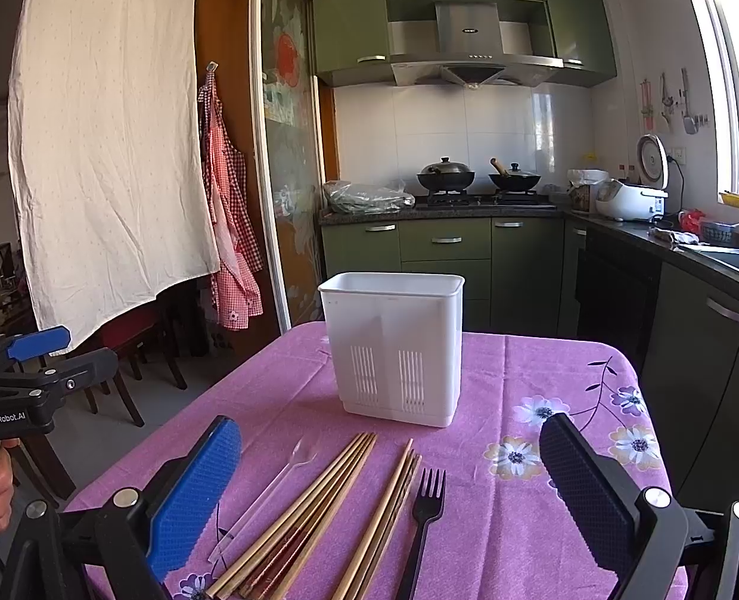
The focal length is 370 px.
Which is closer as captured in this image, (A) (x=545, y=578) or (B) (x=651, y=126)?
(A) (x=545, y=578)

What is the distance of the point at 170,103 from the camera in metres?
1.104

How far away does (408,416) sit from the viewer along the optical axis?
0.395m

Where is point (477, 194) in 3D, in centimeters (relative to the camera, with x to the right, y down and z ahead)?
(68.2, -67.9, 220.9)

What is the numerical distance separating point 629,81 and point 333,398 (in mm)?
2274

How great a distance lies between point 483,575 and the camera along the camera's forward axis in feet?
0.676

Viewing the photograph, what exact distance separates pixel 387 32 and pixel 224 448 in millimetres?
2168

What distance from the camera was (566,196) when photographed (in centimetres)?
186.2

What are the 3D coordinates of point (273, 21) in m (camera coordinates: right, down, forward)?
(-0.442, -1.256, 1.262)

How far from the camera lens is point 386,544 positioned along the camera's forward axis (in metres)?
0.247

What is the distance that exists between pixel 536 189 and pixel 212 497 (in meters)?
2.397

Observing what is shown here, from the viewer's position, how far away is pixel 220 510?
287 millimetres

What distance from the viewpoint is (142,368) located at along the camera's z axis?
213.2cm

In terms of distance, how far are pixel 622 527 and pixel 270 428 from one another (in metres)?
0.413

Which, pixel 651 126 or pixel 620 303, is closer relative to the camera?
pixel 620 303

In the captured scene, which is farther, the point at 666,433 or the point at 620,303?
the point at 620,303

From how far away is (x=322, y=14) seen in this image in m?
1.631

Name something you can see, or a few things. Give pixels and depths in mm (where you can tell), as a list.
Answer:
- black fork (415, 552): 235 mm
- clear plastic spoon (263, 499)
- white slotted utensil holder (397, 346): 365 mm
- pink floral tablecloth (508, 552): 221 mm
